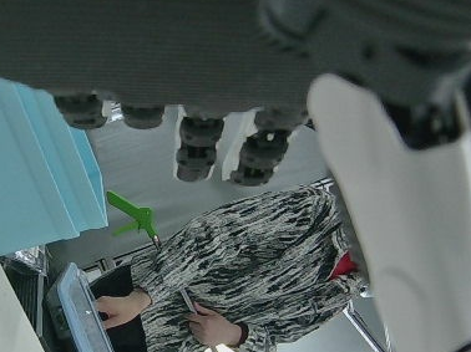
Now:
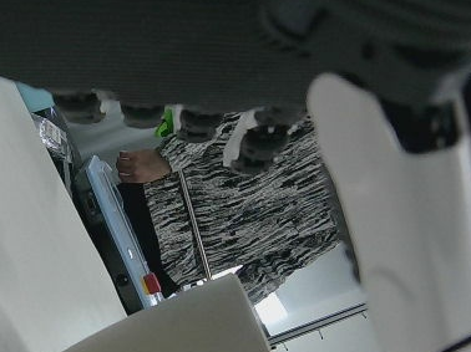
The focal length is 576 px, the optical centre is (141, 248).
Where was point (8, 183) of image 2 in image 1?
out of view
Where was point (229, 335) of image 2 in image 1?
out of view
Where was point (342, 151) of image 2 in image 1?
on the gripper
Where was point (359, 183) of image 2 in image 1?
on the gripper
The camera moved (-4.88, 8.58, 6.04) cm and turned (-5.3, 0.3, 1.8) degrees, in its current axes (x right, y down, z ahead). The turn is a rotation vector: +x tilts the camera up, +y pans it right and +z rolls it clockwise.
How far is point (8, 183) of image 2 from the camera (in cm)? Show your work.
Match in image 1: out of view, so can't triangulate
Depth ≈ 36.8 cm
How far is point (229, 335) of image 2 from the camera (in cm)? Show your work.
Match in image 1: out of view, so can't triangulate
Depth ≈ 20.1 cm
